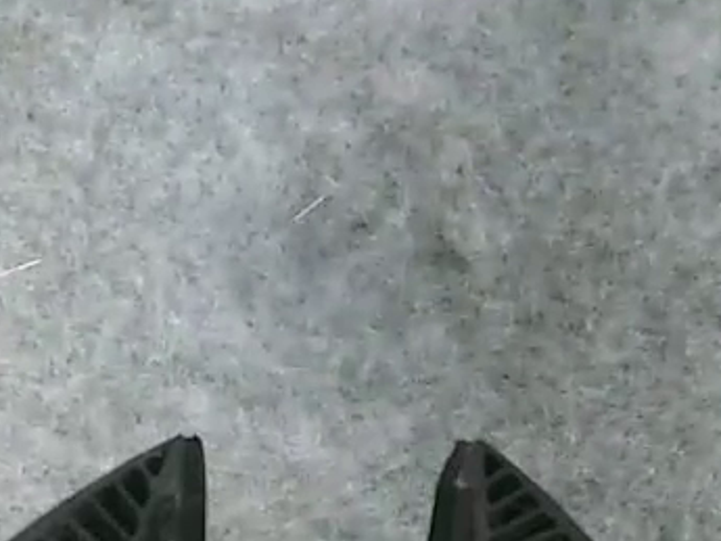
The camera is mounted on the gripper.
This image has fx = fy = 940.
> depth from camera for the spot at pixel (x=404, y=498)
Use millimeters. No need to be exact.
177
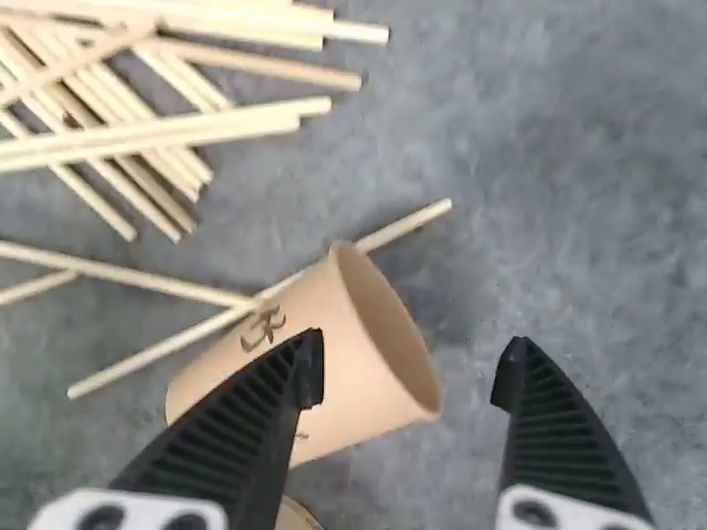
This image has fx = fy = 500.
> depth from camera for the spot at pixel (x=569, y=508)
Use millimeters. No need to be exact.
75
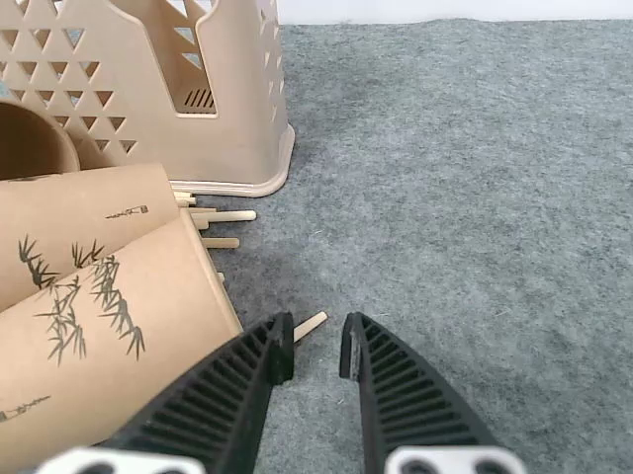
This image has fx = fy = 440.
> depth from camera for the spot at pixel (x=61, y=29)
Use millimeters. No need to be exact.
196
